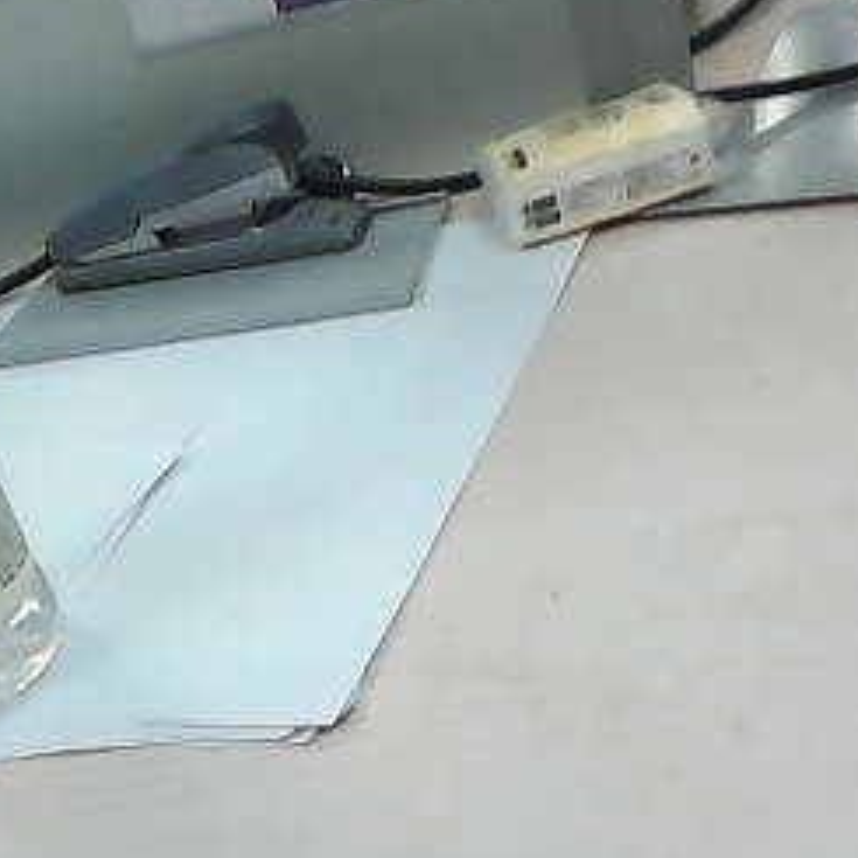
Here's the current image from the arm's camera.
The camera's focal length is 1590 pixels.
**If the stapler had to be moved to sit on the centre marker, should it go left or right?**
right

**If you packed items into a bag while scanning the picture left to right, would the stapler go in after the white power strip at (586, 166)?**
no

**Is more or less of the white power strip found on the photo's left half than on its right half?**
less

